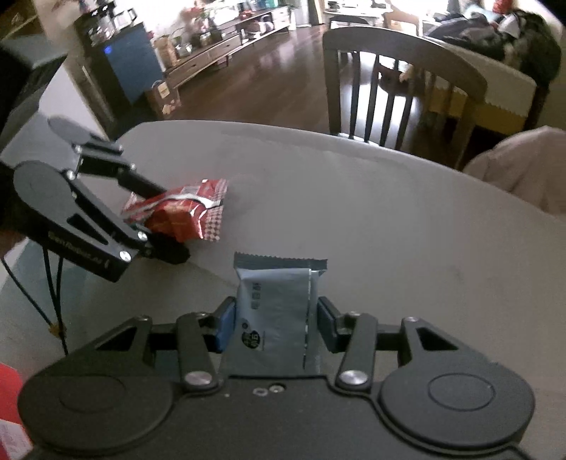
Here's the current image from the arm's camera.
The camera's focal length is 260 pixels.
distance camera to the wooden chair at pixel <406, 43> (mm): 447
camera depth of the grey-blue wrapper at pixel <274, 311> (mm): 126
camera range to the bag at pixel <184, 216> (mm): 200
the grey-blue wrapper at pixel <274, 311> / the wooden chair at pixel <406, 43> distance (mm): 687
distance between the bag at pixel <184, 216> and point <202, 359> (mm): 154
